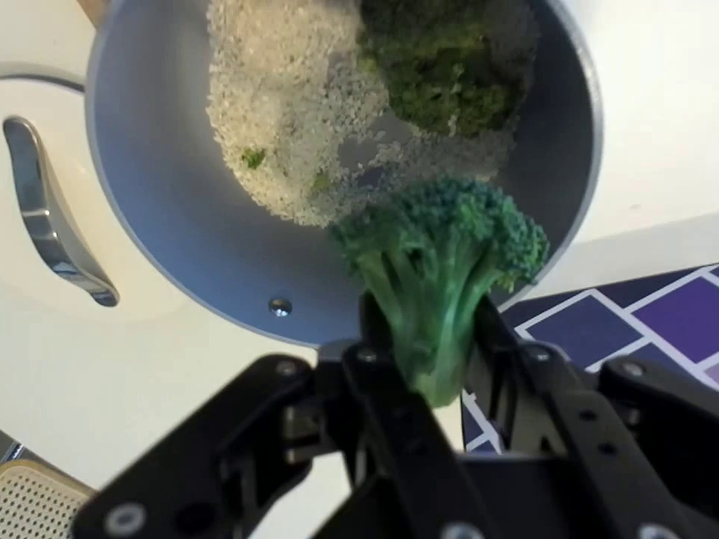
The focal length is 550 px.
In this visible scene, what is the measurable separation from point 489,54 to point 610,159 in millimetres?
106

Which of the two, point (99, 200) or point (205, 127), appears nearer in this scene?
point (205, 127)

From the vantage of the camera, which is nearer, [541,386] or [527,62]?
[541,386]

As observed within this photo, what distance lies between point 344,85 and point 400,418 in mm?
244

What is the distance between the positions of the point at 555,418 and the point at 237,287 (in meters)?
0.21

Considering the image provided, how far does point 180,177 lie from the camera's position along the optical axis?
0.948ft

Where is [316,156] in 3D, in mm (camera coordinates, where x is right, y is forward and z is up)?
(-26, 328, 68)

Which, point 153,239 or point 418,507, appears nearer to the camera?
point 418,507

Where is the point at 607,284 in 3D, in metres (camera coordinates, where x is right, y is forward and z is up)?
(0.170, 0.392, -0.011)

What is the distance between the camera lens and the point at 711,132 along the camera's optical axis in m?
0.32

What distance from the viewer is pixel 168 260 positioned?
25.9cm

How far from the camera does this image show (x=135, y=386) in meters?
0.52

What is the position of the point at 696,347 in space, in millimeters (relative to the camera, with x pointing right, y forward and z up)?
(188, 322, -44)

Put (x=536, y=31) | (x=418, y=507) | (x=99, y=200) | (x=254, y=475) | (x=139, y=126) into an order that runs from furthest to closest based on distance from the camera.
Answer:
(x=99, y=200), (x=536, y=31), (x=139, y=126), (x=254, y=475), (x=418, y=507)

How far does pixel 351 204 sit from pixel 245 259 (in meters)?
0.08

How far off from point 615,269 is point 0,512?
1163mm

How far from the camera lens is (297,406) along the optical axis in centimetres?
11.5

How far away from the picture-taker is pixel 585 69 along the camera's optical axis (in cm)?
18.4

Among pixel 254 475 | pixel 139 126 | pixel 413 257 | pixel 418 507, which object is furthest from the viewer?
pixel 139 126

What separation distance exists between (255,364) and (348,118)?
225mm

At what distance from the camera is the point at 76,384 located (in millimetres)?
530

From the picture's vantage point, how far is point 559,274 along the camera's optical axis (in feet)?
1.28

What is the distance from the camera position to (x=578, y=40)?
0.18 m
